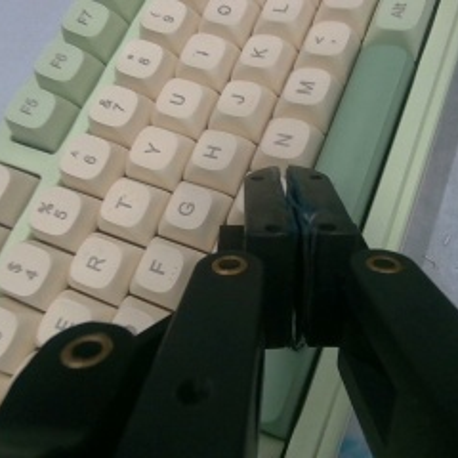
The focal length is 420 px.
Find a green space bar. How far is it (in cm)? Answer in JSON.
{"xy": [367, 117], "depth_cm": 11.9}
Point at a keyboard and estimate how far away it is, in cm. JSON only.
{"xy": [184, 92], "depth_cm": 13.2}
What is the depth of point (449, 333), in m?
0.060
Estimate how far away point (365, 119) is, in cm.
11.9
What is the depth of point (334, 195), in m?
0.093
